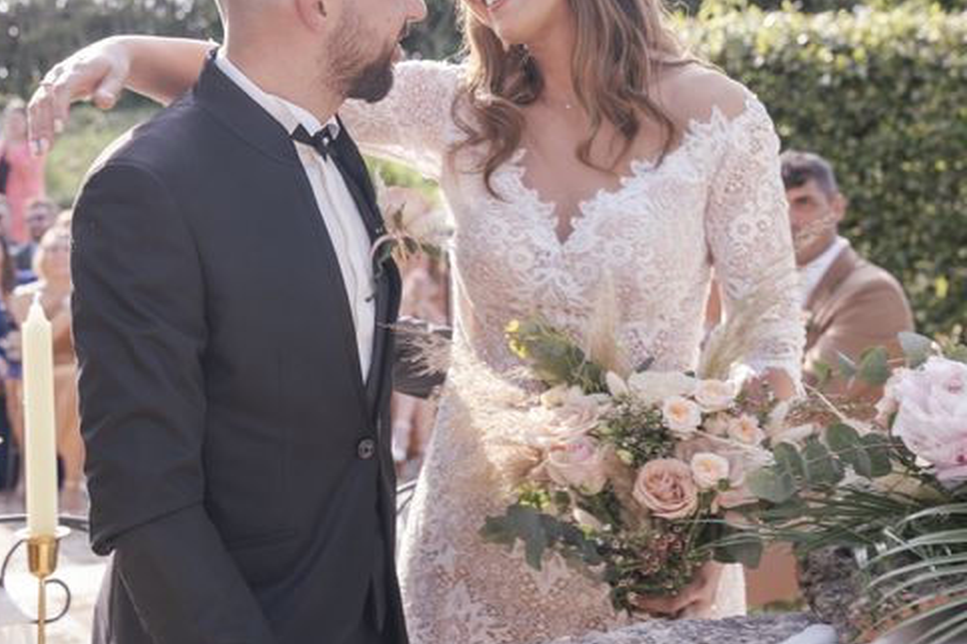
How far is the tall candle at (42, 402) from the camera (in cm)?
157.1
